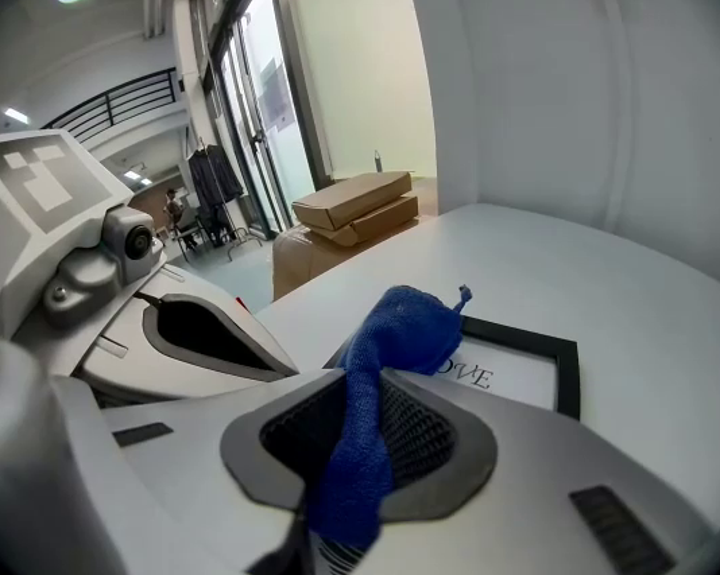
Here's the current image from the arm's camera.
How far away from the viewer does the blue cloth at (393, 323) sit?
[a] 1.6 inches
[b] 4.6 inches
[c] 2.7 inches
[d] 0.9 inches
b
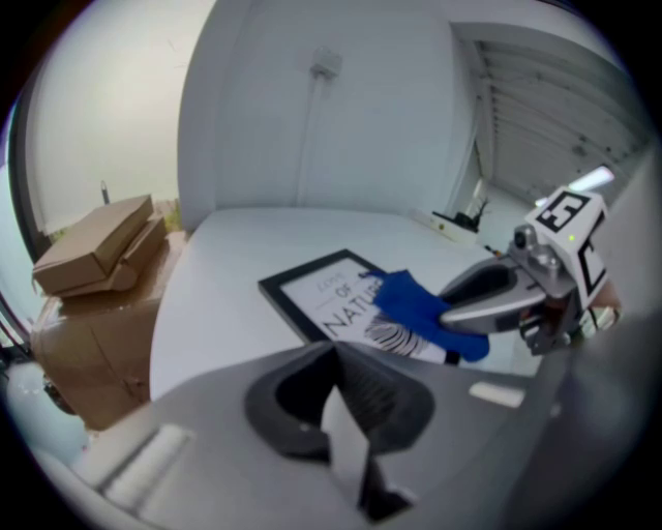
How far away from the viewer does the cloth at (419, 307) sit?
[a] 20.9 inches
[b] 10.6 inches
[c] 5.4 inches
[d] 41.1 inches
c
